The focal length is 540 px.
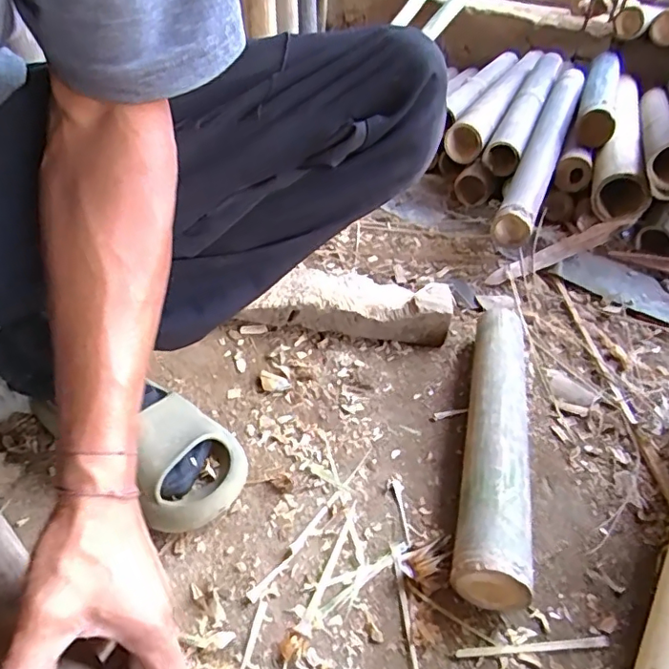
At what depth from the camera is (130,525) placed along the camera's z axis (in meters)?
0.30

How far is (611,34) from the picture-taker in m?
1.15

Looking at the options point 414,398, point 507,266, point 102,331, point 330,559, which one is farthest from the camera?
point 507,266

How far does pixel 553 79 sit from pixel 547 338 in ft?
2.11

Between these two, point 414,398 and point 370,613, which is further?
point 414,398

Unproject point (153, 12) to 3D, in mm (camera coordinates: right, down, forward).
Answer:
(-95, -168, 290)

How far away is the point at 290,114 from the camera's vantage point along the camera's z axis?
39.3 cm

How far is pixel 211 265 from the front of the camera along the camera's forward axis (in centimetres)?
44.8

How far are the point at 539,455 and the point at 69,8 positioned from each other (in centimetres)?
51.2

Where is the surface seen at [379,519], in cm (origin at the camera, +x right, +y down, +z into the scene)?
(3.9, 16.1, 46.2)

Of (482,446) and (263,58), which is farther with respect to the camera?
(482,446)

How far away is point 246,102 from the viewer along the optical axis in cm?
39.1

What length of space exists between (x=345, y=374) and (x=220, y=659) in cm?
32.1

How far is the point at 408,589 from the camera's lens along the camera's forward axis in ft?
1.35

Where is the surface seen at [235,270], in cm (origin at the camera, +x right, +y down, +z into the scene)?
(-8.4, -5.4, 46.1)

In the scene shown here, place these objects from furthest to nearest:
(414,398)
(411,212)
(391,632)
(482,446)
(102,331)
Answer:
(411,212), (414,398), (482,446), (391,632), (102,331)

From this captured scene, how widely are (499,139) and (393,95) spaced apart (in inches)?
21.88

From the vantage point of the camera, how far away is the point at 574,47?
1.21m

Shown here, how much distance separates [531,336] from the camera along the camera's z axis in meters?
0.68

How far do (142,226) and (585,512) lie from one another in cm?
44.5

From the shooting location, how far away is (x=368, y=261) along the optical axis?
0.81 metres

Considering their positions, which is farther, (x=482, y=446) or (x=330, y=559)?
(x=482, y=446)

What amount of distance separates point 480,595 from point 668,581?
0.419 ft
